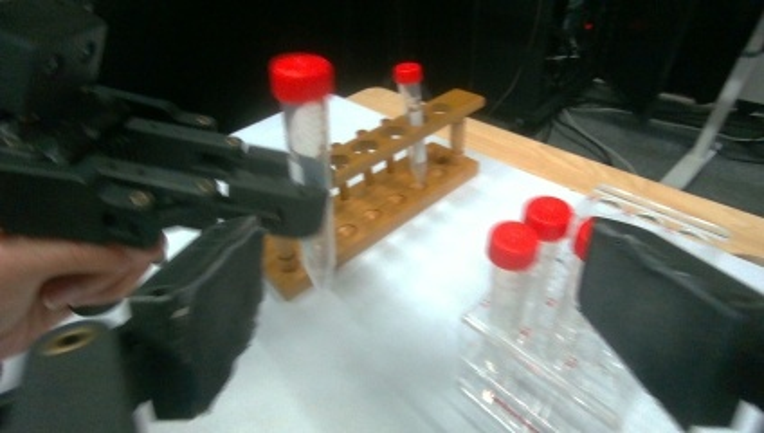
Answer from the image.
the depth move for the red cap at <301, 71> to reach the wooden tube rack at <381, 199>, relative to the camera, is farther
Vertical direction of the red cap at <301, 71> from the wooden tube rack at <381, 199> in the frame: up
